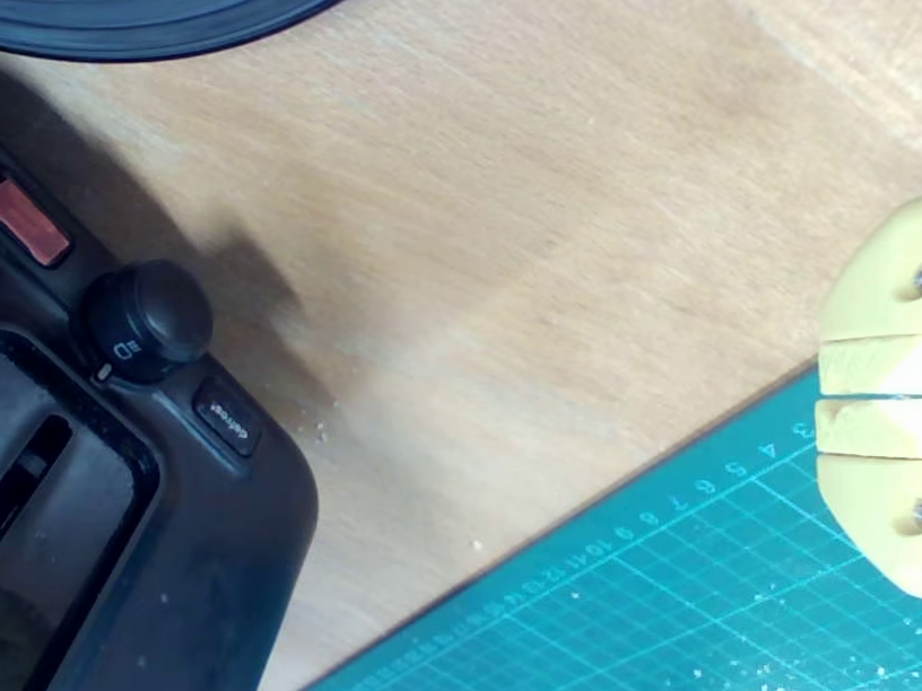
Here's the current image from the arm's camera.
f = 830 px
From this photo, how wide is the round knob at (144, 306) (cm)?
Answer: 3.9
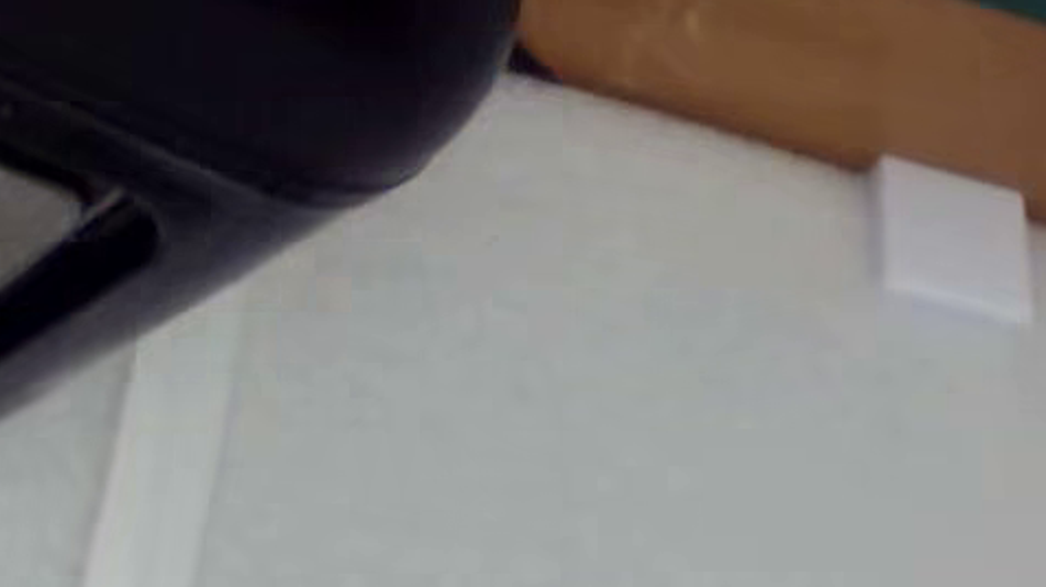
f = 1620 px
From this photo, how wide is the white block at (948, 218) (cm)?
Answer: 7.6
